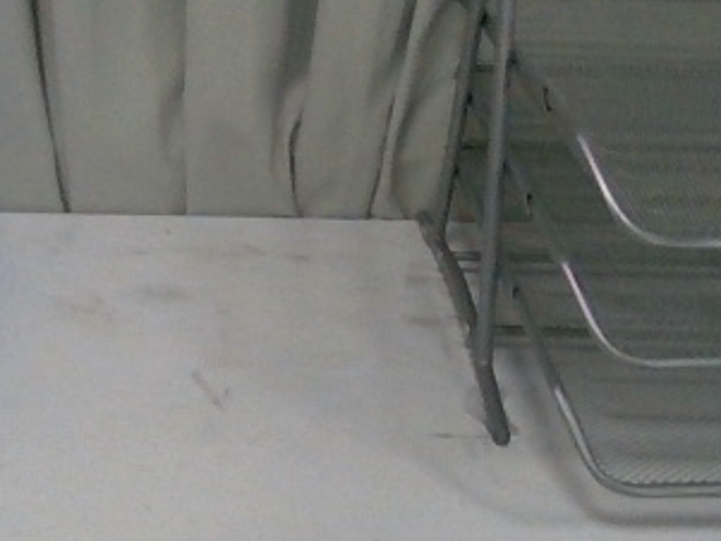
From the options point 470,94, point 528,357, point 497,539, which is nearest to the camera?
point 497,539

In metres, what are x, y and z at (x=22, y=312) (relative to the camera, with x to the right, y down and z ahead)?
(-0.222, 0.027, 0.609)

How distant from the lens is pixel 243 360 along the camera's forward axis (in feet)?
1.911

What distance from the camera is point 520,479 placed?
50.6cm

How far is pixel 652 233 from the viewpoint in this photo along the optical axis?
0.407 metres

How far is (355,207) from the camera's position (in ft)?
2.484

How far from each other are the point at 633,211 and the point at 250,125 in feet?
1.139

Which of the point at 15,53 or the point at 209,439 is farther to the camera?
the point at 15,53

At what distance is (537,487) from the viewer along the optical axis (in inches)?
19.80

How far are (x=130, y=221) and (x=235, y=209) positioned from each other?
0.083m

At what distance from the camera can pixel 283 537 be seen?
1.495 feet

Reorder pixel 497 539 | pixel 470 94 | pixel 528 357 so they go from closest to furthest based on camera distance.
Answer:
pixel 497 539
pixel 528 357
pixel 470 94

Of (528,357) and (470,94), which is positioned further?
(470,94)

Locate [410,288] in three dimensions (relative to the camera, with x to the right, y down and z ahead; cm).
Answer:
(3.3, 1.3, 67.6)

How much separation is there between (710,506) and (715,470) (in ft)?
0.099

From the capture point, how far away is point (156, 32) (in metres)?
0.663

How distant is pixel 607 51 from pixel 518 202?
0.445 ft

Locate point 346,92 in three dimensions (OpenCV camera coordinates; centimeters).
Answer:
(-1.2, -12.7, 68.9)

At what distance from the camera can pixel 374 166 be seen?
2.408 ft

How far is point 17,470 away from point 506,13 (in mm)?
355

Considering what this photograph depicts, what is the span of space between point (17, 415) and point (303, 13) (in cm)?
33.6

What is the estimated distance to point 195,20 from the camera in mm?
642
